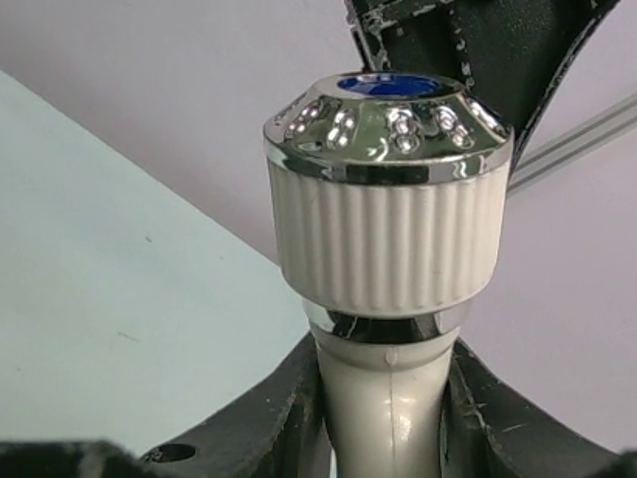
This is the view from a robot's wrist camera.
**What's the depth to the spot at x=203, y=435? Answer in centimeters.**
8.5

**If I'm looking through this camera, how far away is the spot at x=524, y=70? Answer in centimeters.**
17.8

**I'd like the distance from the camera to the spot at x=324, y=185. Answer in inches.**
3.4

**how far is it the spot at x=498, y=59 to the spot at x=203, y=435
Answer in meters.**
0.140

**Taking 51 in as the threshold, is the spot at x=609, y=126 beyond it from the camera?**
no

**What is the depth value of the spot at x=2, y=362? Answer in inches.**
19.6

